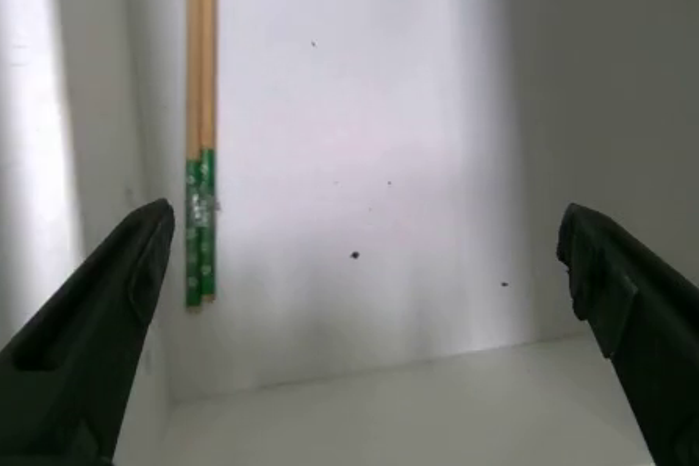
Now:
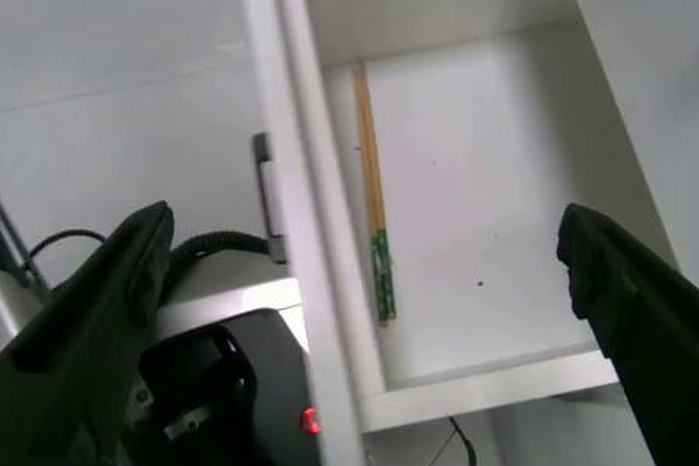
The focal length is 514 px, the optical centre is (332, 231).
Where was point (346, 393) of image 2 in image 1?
out of view
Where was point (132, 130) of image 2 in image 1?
out of view
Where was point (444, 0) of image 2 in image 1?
out of view
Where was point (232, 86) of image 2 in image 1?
out of view
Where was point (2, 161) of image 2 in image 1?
out of view
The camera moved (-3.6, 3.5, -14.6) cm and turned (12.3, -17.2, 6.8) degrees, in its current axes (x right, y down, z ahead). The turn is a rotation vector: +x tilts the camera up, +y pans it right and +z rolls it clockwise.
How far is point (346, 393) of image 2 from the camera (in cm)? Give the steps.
Same point in image 1: out of view, so can't triangulate
Depth by eye ≈ 23.6 cm
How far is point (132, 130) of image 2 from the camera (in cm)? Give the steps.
Same point in image 1: out of view, so can't triangulate
Depth by eye ≈ 87.4 cm
